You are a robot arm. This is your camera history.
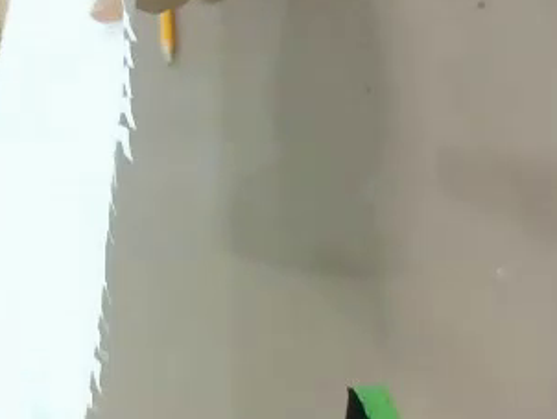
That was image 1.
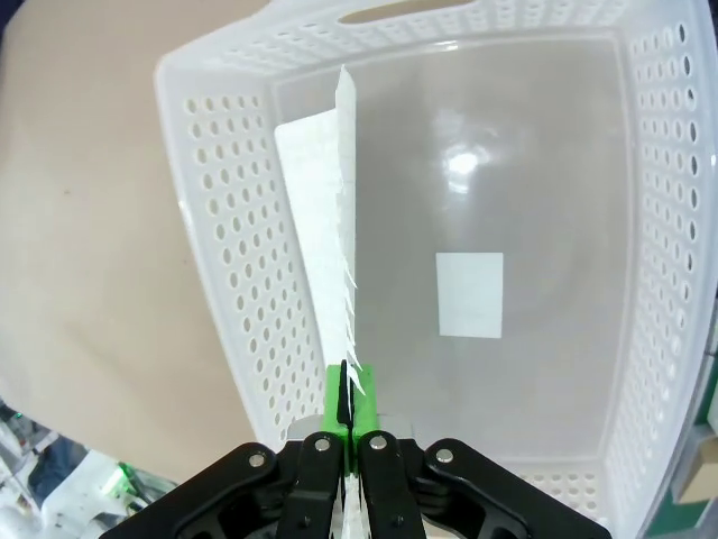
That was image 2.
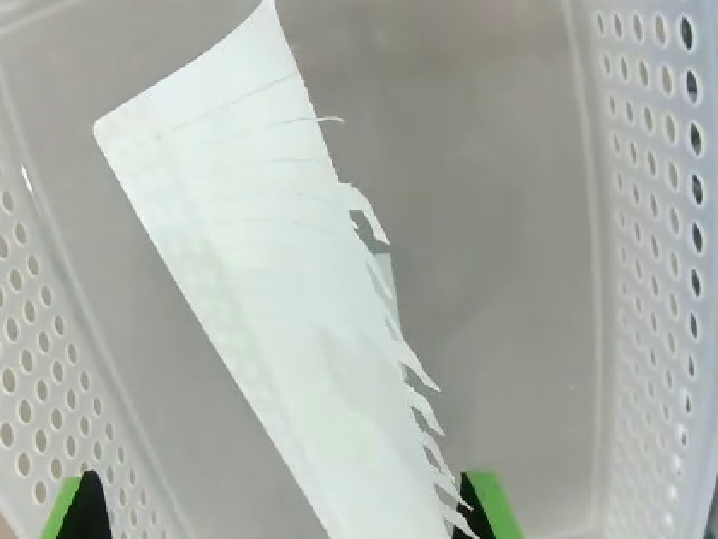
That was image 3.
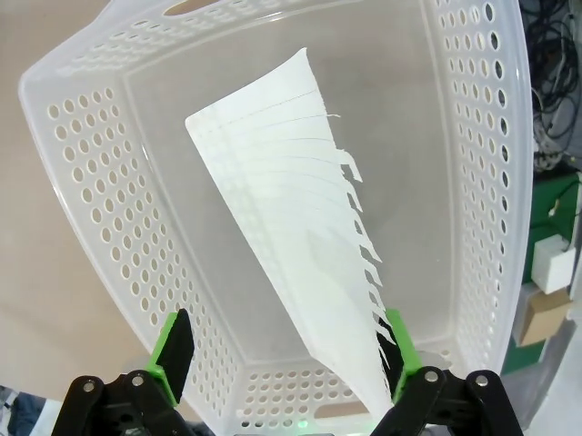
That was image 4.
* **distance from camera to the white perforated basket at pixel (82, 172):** 145 millimeters
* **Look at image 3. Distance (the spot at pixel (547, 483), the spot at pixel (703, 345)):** 123 millimeters
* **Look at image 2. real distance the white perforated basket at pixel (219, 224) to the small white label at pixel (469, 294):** 133 millimeters
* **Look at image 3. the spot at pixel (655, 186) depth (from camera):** 155 millimeters
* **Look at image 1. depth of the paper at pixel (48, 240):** 243 millimeters
